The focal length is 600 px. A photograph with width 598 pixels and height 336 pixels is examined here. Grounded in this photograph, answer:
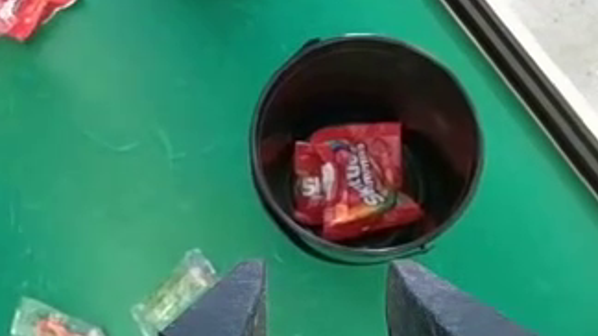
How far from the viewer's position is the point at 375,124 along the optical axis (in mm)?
481

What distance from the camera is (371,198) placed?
448mm

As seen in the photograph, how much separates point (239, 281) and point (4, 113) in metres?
0.489

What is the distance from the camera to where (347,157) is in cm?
46.0

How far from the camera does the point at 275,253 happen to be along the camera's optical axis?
476 millimetres

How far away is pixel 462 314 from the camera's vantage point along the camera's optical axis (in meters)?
0.082

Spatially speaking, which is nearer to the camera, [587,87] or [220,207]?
[220,207]

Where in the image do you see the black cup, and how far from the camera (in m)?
(366,150), 0.471 m

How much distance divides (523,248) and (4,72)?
462 millimetres

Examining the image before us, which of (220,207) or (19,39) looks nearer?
(220,207)

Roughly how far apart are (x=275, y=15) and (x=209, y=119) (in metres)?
0.112

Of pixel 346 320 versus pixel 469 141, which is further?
pixel 346 320

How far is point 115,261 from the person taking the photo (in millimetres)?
475

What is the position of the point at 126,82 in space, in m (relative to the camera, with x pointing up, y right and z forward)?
(0.074, -0.150, 0.521)

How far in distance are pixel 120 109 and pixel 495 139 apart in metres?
0.316

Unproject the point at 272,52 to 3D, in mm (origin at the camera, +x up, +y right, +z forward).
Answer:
(100, -24, 527)

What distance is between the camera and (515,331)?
0.077 metres

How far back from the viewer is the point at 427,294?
0.291 ft
